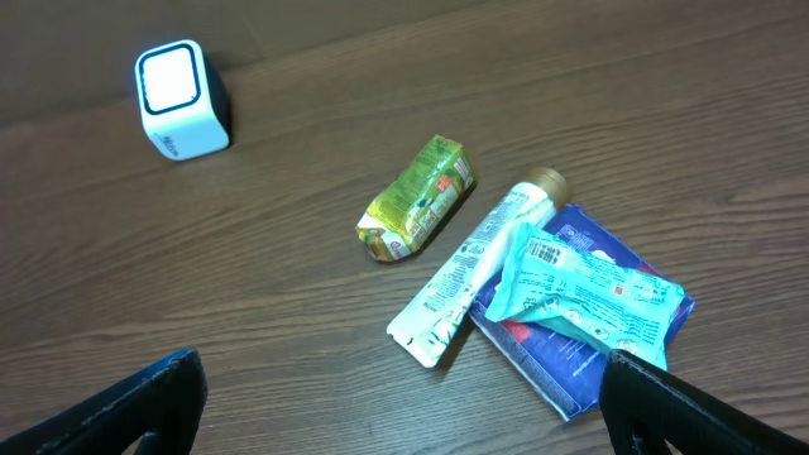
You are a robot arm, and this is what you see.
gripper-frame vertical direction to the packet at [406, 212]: down
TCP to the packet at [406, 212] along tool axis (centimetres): 28.8
